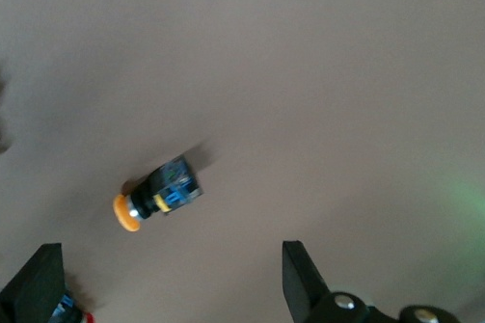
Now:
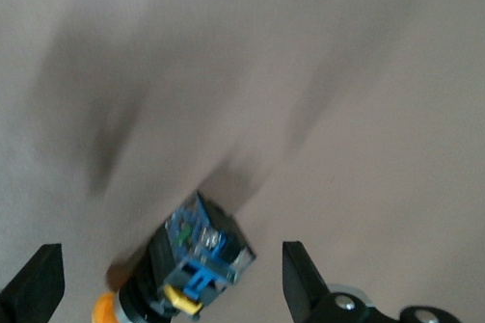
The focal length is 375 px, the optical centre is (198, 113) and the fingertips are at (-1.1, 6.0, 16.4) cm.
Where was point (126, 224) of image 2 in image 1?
[141, 163]
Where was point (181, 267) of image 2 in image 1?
[166, 189]
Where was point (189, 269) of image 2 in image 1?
[169, 190]
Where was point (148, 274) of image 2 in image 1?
[148, 188]
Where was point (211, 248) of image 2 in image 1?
[183, 183]
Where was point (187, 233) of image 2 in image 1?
[172, 174]
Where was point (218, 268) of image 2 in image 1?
[183, 193]
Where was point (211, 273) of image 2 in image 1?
[179, 195]
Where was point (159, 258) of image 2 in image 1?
[155, 182]
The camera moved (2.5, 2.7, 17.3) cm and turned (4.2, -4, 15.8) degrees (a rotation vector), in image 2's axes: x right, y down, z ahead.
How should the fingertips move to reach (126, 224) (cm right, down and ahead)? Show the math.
Same point in image 1: (141, 163)
Lens distortion: small
With the camera's turn undone = (141, 163) rotated by (-4.2, 4, -15.8) degrees = (186, 201)
Shift in x = 186 - 126 = 60 px
Pixels from centre = 186 - 198 = -12 px
Depth = (focal length · move right - pixels from centre · move ahead) / shift = (375 · 2.5 - (-12) · 17.3) / 60 = (937.5 - (-207.6)) / 60 = 1145.1 / 60 = 19.1 cm
Right of the camera = (x - centre x) · depth / focal length = (126 - 198) · 19.1 / 375 = -3.7 cm
Down from the camera = (y - centre y) · depth / focal length = (224 - 113) · 19.1 / 375 = 5.7 cm
Offset = (right, down, depth) - fingertips = (-3.7, 5.7, 19.1) - (-1.1, 6.0, 16.4) = (-2.6, -0.3, 2.7) cm
Between the fingers? no
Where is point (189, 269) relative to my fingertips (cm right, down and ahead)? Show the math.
Same point in image 1: (169, 190)
Lens distortion: small
With the camera's turn undone = (169, 190) rotated by (-4.2, 4, -15.8) degrees = (221, 220)
Shift in y = 220 - 269 = -49 px
Pixels from centre = 220 - 113 = 107 px
Depth = (focal length · move down - pixels from centre · move ahead) / shift = (375 · 2.7 - 107 · 17.3) / (-49) = (1012.5 - 1851.1) / (-49) = -838.6 / (-49) = 17.1 cm
Right of the camera = (x - centre x) · depth / focal length = (189 - 198) · 17.1 / 375 = -0.4 cm
Down from the camera = (y - centre y) · depth / focal length = (269 - 113) · 17.1 / 375 = 7.1 cm
Offset = (right, down, depth) - fingertips = (-0.4, 7.1, 17.1) - (-1.1, 6.0, 16.4) = (0.7, 1.1, 0.7) cm
Between the fingers? maybe
